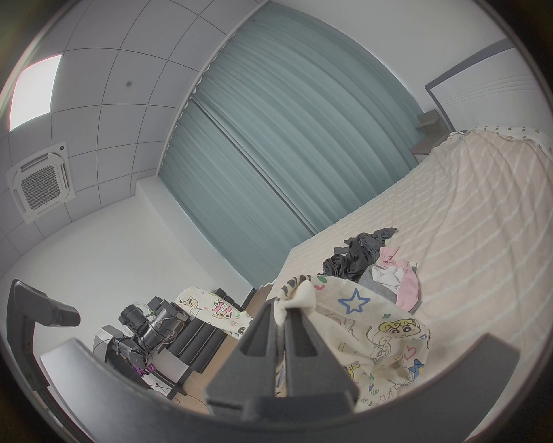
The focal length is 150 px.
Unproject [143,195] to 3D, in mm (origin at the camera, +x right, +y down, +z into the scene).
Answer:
(-2354, -456, 2064)

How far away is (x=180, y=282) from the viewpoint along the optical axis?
6.640ft

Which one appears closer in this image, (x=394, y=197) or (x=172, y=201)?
(x=394, y=197)

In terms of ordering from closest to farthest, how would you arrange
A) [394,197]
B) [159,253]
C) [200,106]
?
1. [394,197]
2. [200,106]
3. [159,253]

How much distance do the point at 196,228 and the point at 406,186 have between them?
2.868 metres

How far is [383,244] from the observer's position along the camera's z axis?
2.019ft

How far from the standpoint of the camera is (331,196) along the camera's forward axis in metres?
1.498

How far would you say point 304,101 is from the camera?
3.943ft

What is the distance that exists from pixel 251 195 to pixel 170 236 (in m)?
1.589

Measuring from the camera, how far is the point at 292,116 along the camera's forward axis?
130.2cm

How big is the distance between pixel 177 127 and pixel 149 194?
1235 mm

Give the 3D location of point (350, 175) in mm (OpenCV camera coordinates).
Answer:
(735, -456, 1352)

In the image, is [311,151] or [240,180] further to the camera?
[240,180]

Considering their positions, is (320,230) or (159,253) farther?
(159,253)

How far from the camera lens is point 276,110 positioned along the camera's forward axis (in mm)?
1326

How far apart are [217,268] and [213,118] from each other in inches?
88.38

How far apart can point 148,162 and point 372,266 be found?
10.406 ft

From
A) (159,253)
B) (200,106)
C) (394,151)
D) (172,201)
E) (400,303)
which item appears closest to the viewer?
(400,303)

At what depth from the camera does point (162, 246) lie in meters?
2.107

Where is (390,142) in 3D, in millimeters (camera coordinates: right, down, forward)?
(1084, -752, 1084)

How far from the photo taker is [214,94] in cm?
143.1

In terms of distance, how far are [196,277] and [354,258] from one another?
8.140 feet

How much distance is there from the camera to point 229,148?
1665 mm
